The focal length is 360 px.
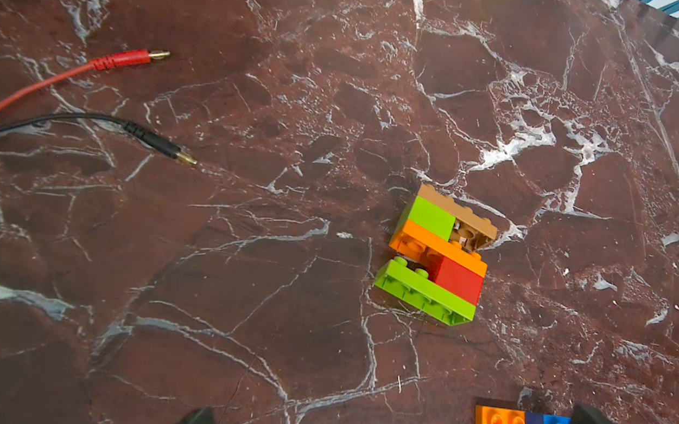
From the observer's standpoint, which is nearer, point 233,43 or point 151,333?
point 151,333

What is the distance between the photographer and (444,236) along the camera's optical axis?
0.238 meters

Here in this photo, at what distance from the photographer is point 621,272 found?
296mm

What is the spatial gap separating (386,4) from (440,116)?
12.0cm

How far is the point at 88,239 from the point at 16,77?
0.361 ft

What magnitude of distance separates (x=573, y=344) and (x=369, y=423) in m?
0.173

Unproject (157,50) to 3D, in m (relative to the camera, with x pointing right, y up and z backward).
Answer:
(-0.126, 0.107, -0.281)

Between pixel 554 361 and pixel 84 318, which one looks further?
pixel 554 361

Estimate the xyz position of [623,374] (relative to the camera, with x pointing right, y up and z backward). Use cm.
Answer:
(22.9, -12.3, -26.2)

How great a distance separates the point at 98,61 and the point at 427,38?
26.1cm

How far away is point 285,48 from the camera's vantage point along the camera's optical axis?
1.000ft

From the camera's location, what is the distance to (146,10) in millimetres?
291

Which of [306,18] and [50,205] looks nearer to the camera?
[50,205]

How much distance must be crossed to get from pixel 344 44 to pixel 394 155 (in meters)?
0.106

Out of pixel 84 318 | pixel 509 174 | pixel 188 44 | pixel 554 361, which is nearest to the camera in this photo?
pixel 84 318

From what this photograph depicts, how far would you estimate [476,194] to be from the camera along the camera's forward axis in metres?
0.293

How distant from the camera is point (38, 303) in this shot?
21.5 cm

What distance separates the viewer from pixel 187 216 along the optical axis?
245mm

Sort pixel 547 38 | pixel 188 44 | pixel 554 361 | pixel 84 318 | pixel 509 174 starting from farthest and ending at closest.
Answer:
pixel 547 38 > pixel 509 174 > pixel 188 44 > pixel 554 361 > pixel 84 318

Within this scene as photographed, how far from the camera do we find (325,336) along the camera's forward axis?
0.766 ft

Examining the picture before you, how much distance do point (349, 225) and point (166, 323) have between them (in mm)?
122

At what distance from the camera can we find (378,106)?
0.996ft

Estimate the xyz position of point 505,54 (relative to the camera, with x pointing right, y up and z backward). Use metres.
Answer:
(0.174, 0.154, -0.360)
